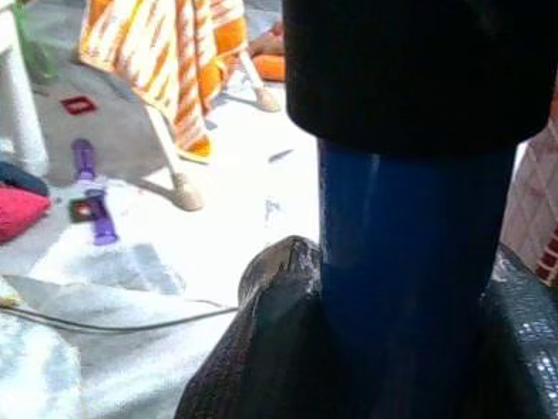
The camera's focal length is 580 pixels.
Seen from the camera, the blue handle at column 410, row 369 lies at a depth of 7 centimetres.
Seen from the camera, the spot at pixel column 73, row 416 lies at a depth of 93 centimetres.
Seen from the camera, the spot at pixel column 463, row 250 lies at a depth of 6 centimetres.
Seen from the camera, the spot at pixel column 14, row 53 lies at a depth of 123 centimetres.
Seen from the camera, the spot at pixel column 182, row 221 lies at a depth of 131 centimetres.
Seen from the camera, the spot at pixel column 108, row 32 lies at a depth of 117 centimetres.
